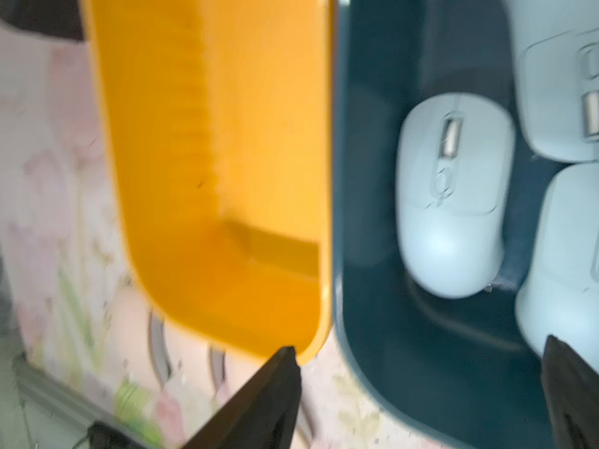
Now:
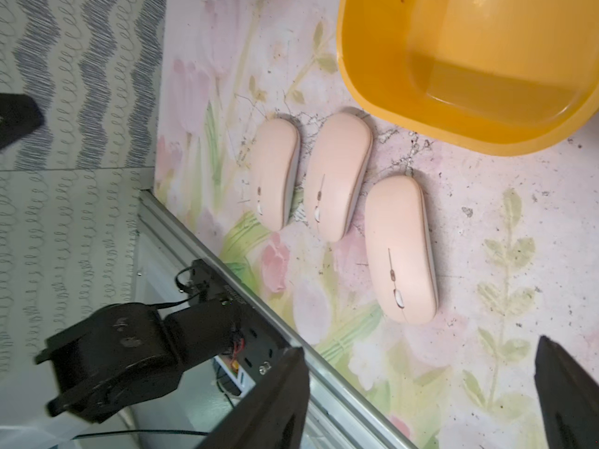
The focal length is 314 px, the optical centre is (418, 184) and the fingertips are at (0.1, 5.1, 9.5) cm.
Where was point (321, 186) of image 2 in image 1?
[180, 352]
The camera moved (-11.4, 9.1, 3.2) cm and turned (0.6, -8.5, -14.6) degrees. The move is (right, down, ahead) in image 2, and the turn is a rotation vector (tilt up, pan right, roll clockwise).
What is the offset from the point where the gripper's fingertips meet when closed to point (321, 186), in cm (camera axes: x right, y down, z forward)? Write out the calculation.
Same point in image 1: (180, 352)
Lens distortion: small
Without the rotation = (180, 352) rotated by (-0.6, 8.5, 14.6) degrees = (215, 285)
Parallax in x = 215 - 321 = -106 px
Pixels from centre = 215 - 418 = -203 px
Depth = (focal length × move right - pixels from centre × move ahead) / parallax = (314 × (-11.4) - (-203) × 3.2) / (-106) = (-3579.6 - (-649.6)) / (-106) = -2930 / (-106) = 27.6 cm
Right of the camera = (x - centre x) × depth / focal length = (321 - 418) × 27.6 / 314 = -8.5 cm
Down from the camera = (y - centre y) × depth / focal length = (186 - 184) × 27.6 / 314 = 0.2 cm
Offset = (right, down, depth) - fingertips = (-8.5, 0.2, 27.6) - (0.1, 5.1, 9.5) = (-8.6, -4.9, 18.1) cm
Between the fingers? no
